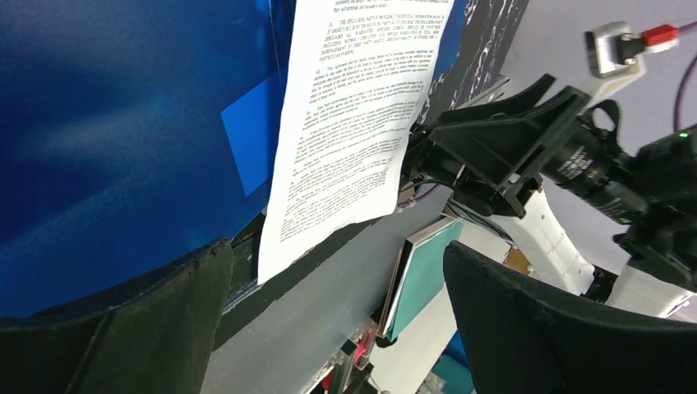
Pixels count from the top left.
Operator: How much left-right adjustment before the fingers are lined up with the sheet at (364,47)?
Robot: 1.9 cm to the right
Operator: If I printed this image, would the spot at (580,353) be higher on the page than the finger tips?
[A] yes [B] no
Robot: B
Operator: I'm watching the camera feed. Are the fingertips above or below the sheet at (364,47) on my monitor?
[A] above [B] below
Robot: B
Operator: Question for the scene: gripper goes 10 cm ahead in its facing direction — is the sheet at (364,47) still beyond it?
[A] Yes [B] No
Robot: A
